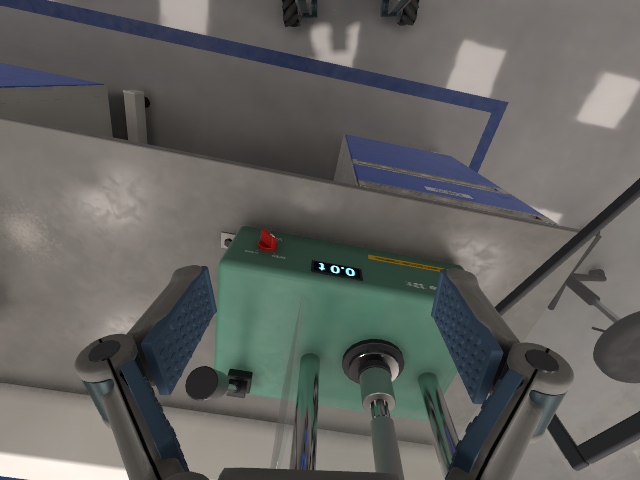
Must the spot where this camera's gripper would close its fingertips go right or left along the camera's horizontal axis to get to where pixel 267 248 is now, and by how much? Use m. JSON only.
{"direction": "left", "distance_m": 0.080}

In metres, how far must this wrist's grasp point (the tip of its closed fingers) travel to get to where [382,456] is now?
0.335

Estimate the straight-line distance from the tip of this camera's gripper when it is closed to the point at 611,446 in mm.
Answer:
319

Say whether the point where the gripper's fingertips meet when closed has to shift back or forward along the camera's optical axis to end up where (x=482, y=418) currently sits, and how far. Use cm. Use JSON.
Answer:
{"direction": "back", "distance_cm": 6.4}

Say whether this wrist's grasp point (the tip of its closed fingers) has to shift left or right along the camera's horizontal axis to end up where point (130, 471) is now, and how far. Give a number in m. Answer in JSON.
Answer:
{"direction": "left", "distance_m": 0.043}

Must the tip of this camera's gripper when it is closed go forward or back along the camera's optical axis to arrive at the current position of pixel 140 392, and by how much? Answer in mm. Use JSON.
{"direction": "back", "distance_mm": 57}

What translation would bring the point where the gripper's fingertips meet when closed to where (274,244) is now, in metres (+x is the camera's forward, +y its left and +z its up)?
(0.330, 0.070, 0.015)

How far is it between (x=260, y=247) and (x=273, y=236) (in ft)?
0.089

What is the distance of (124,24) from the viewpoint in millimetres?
1122

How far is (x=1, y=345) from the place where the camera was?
699 millimetres

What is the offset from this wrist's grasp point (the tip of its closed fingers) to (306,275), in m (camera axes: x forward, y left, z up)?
(0.302, 0.020, -0.029)

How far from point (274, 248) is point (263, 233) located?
29 mm

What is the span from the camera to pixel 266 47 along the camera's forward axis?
1.142m

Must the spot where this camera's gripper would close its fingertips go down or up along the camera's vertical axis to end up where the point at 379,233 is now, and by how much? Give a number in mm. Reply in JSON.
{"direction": "up", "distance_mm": 33}

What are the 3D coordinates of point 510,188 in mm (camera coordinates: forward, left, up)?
(1362, -843, 228)

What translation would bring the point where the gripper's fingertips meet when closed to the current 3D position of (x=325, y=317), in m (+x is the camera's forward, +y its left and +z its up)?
(0.329, -0.007, -0.095)

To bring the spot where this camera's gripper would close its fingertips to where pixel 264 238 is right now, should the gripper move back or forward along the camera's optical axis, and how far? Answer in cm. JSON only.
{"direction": "forward", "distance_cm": 33.7}

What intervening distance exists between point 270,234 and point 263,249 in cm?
2.5

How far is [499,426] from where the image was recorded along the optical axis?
69 millimetres

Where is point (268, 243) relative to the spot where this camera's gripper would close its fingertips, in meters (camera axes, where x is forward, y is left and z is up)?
(0.332, 0.079, 0.016)
